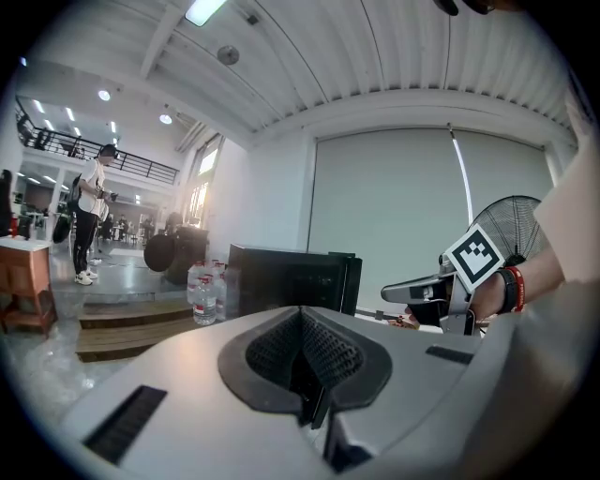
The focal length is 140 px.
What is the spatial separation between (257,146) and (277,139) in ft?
1.640

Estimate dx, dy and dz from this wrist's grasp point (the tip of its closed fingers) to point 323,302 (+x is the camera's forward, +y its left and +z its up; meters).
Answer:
(0.431, -0.091, -0.207)

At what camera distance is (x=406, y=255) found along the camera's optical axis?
49.28 inches

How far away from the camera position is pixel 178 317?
117.5 centimetres

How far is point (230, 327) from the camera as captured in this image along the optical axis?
7.1cm

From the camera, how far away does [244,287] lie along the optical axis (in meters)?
0.359

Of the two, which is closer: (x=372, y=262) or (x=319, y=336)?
(x=319, y=336)

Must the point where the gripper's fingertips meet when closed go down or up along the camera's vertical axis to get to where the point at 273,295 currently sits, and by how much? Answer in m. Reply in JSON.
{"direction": "down", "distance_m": 0.122}

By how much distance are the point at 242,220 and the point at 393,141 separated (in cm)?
246.8

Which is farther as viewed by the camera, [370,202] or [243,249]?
[370,202]

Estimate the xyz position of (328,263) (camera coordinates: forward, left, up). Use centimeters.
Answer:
(53.3, -11.2, -9.9)

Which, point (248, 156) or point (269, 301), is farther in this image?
point (248, 156)

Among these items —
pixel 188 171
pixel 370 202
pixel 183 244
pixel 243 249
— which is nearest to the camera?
pixel 243 249

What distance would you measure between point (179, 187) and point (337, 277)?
274.65 inches

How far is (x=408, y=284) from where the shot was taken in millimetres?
182

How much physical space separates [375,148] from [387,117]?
18.73 inches

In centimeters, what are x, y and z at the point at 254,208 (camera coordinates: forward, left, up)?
(208.8, 68.5, 45.3)

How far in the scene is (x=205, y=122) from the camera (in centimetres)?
164.3

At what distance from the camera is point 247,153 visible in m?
2.476

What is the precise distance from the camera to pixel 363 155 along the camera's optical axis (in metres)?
1.597

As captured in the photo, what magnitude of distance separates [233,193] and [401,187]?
2636mm

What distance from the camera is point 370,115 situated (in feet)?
4.537

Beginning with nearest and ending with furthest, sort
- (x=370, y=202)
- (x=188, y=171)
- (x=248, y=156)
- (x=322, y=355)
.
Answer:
(x=322, y=355), (x=370, y=202), (x=248, y=156), (x=188, y=171)

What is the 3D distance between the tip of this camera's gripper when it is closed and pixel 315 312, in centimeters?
1.6

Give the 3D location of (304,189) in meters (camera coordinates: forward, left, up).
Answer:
(1.730, -0.060, 0.610)

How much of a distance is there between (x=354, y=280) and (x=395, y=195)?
53.30 inches

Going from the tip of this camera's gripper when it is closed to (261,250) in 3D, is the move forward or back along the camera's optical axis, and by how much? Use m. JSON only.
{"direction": "forward", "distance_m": 0.281}
